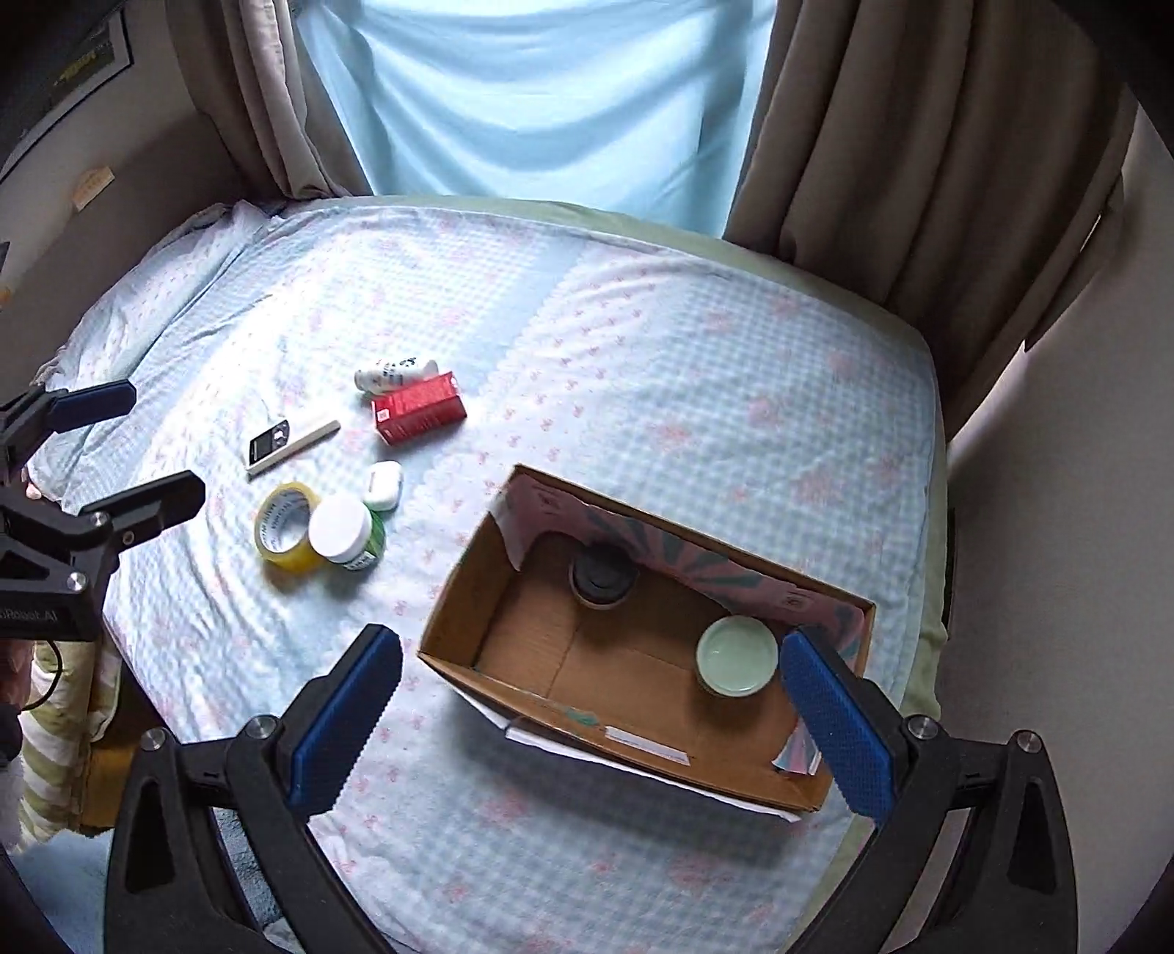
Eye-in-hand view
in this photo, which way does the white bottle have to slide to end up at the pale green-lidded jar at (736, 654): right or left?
right
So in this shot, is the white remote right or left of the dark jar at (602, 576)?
left
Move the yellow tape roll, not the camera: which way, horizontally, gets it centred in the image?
right
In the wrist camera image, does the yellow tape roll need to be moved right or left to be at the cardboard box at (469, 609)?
right
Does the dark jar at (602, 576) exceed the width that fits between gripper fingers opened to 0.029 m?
Yes.
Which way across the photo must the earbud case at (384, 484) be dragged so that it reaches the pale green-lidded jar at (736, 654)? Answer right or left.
right
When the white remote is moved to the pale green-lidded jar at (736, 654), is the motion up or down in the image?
down
